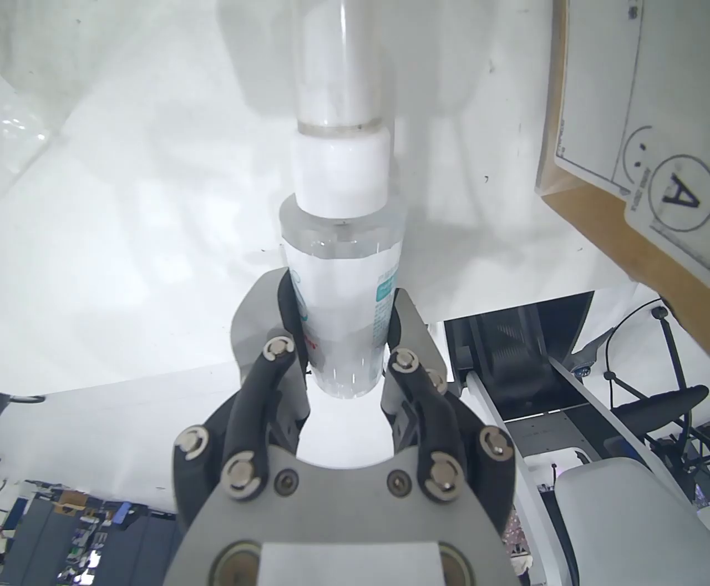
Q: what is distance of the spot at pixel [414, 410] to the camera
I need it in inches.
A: approximately 3.0in
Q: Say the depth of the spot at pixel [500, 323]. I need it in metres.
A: approximately 0.642m
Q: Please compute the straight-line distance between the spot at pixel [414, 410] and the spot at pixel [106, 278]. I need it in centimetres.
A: approximately 14.5cm
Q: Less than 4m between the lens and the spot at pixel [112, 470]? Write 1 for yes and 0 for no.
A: 1
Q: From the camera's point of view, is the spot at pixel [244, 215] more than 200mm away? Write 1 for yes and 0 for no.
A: 0
